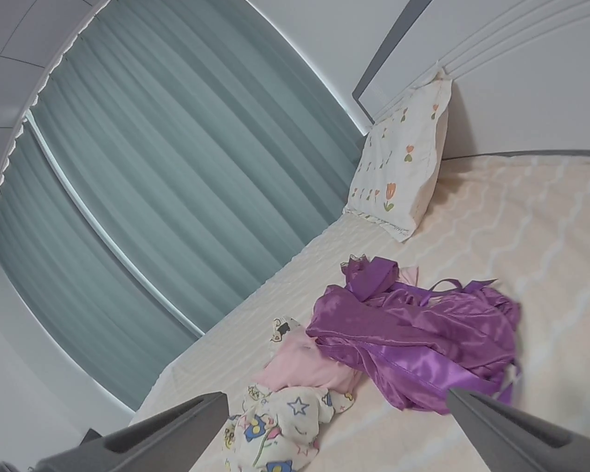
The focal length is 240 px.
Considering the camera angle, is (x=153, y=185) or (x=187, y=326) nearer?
(x=153, y=185)

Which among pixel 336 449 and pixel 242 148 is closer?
pixel 336 449

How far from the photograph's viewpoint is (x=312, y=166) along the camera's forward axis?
4.895ft

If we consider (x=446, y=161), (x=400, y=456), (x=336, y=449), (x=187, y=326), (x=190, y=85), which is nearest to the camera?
(x=400, y=456)

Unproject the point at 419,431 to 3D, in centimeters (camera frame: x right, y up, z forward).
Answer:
(12.5, -19.9, 17.6)

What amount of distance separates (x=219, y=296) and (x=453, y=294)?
64.91 inches

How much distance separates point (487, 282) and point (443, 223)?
0.254 metres

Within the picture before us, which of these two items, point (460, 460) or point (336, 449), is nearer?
point (460, 460)

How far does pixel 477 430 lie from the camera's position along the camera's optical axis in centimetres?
4.9

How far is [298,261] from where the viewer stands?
3.635ft

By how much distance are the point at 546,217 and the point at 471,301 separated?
8.37 inches

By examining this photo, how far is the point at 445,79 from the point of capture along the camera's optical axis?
0.476 m

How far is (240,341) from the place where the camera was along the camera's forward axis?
801 millimetres

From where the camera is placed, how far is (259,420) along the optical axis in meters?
0.269

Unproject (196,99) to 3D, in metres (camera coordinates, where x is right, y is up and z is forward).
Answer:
(-0.624, 0.859, 1.406)

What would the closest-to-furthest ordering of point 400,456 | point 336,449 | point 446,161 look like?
point 400,456 < point 336,449 < point 446,161

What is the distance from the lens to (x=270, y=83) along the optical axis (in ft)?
4.551

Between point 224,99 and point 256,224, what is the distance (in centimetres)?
81.0

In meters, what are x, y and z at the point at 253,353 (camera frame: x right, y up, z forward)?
(-0.127, -0.330, 0.636)

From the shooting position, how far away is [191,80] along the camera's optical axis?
1.378 metres

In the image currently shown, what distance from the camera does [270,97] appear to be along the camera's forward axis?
140.5 centimetres

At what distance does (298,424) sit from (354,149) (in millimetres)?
1491

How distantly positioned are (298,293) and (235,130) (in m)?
1.139
